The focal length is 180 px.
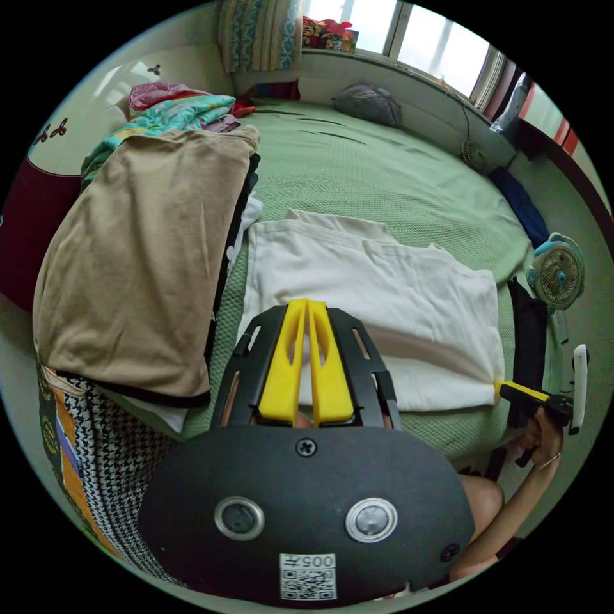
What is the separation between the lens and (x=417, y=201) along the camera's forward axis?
0.33m

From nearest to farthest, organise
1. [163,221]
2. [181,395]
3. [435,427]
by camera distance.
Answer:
[163,221]
[181,395]
[435,427]

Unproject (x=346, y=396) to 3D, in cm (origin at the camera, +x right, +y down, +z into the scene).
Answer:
(1.6, 3.5, 6.8)

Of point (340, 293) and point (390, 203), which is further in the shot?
point (390, 203)

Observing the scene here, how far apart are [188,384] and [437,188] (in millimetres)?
719

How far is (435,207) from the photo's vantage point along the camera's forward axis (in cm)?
33.5

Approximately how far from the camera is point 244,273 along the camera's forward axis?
227 mm

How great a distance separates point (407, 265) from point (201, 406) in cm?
35.5

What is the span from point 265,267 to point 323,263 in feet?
0.26

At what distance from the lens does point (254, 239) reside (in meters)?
0.24

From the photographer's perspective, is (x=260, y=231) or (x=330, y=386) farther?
(x=260, y=231)

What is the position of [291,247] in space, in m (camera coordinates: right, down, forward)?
(-0.023, -0.088, 0.241)

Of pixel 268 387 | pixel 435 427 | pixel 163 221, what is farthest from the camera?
pixel 435 427

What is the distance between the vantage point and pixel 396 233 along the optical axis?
28.1 centimetres

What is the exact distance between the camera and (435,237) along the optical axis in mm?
298

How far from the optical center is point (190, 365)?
0.16 meters

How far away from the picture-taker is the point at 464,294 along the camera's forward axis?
23.3 centimetres

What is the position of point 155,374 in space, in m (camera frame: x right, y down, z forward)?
(-0.155, 0.064, 0.135)

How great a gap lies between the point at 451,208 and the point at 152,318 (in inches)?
25.42

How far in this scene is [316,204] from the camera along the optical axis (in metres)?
0.28

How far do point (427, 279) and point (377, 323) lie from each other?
12.0 centimetres

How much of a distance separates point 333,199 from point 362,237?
0.10 m

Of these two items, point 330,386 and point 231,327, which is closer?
point 330,386
